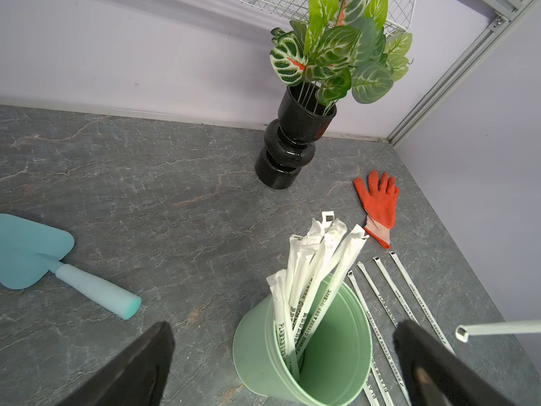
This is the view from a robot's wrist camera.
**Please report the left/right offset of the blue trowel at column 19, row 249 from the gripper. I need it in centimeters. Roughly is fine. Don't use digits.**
thirty-one centimetres to the left

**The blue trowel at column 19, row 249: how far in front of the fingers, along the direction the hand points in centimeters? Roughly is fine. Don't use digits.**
sixteen centimetres

